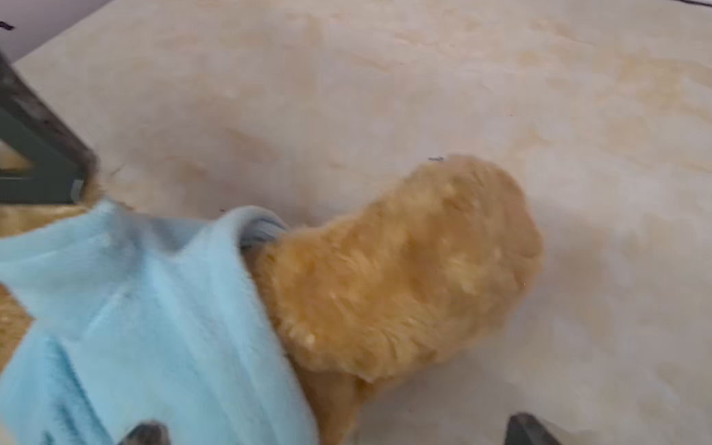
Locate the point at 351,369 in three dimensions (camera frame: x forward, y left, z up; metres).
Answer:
(0.174, 0.002, -0.049)

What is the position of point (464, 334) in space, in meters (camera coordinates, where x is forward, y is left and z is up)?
(0.176, -0.039, -0.037)

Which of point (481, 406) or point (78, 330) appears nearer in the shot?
point (78, 330)

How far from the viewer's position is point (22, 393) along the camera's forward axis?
178mm

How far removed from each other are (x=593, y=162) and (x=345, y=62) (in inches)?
9.70

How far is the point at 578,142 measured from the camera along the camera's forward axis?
371 millimetres

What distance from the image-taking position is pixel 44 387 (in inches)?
6.82

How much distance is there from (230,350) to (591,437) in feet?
0.658

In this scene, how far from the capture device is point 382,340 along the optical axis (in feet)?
0.551

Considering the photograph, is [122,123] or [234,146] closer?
[234,146]

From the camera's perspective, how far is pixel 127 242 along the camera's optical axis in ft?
0.534

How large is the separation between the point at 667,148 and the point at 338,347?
0.321 m

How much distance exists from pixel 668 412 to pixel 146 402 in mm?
258

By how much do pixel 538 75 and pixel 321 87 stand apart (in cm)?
20.3

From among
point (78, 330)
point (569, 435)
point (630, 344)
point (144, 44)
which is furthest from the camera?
point (144, 44)

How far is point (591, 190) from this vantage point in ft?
1.128

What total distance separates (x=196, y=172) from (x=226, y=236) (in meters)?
0.252

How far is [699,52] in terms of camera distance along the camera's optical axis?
41.1cm

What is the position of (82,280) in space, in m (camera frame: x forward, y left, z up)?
(0.156, 0.094, -0.018)

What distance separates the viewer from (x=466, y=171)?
175 mm

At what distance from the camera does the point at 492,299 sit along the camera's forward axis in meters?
0.173

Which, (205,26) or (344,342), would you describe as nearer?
(344,342)

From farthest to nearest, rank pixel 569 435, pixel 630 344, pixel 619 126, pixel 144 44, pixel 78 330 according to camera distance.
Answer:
pixel 144 44, pixel 619 126, pixel 630 344, pixel 569 435, pixel 78 330
